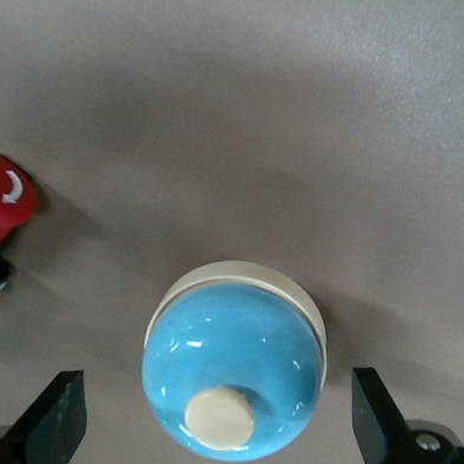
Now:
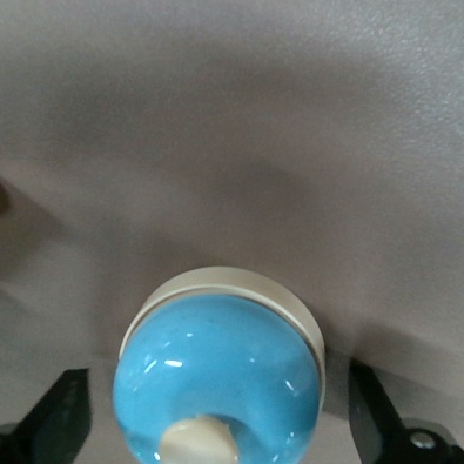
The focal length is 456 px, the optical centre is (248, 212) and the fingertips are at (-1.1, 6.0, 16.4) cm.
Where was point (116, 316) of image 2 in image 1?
[142, 304]
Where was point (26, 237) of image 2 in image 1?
[61, 234]
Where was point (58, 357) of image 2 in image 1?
[86, 341]
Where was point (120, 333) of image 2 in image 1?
[145, 318]
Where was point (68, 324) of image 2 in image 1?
[97, 312]
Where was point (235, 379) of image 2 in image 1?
[249, 356]
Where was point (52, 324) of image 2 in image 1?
[82, 312]
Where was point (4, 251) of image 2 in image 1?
[40, 247]
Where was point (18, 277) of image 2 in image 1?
[52, 270]
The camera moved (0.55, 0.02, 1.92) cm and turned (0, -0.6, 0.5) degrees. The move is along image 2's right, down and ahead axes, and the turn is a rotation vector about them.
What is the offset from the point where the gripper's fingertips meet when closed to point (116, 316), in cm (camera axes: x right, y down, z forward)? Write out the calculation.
Same point in image 1: (142, 304)
Lens distortion: small
With the camera's turn undone = (142, 304) rotated by (0, 0.6, -0.5) degrees = (148, 305)
Disparity in x = 148 - 116 = 32 px
Pixels from centre = 148 - 248 = -100 px
Depth = (focal length * move right - pixels from centre * move ahead) / disparity = (456 * 0.55 - (-100) * 1.92) / 32 = (250.8 - (-192)) / 32 = 442.8 / 32 = 13.8 cm
Right of the camera = (x - centre x) * depth / focal length = (116 - 248) * 13.8 / 456 = -4.0 cm
Down from the camera = (y - centre y) * depth / focal length = (316 - 212) * 13.8 / 456 = 3.1 cm
Offset = (right, down, depth) - fingertips = (-4.0, 3.1, 13.8) - (-1.1, 6.0, 16.4) = (-2.9, -2.9, -2.6) cm
If I closed now, would that point be between the fingertips? no
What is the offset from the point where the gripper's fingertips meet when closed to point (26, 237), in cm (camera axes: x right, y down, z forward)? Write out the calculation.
Same point in image 1: (61, 234)
Lens distortion: small
With the camera's turn undone = (61, 234) rotated by (0, 0.6, -0.5) degrees = (67, 236)
Disparity in x = 67 - 26 = 41 px
Pixels from centre = 67 - 248 = -181 px
Depth = (focal length * move right - pixels from centre * move ahead) / disparity = (456 * 0.55 - (-181) * 1.92) / 41 = (250.8 - (-347.52)) / 41 = 598.32 / 41 = 14.6 cm
Right of the camera = (x - centre x) * depth / focal length = (26 - 248) * 14.6 / 456 = -7.1 cm
Down from the camera = (y - centre y) * depth / focal length = (237 - 212) * 14.6 / 456 = 0.8 cm
Offset = (right, down, depth) - fingertips = (-7.1, 0.8, 14.6) - (-1.1, 6.0, 16.4) = (-6.0, -5.2, -1.8) cm
If I closed now, would that point be between the fingertips? no
